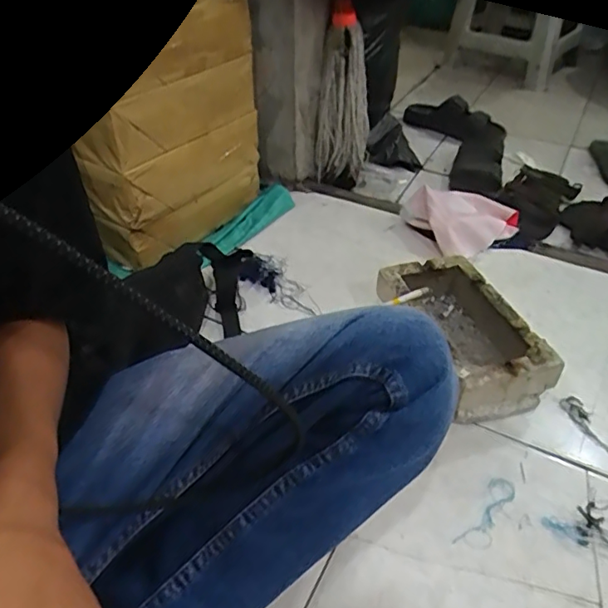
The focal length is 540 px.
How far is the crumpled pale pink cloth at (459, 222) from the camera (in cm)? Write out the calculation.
Edges: (401, 211), (518, 230)
Actual span ≈ 20.4 cm
Span in the image = √((518 - 401)² + (230 - 211)²) = 119 px
Depth = focal length × actual span / span in the image = 540 × 20.4 / 119 = 92.6 cm
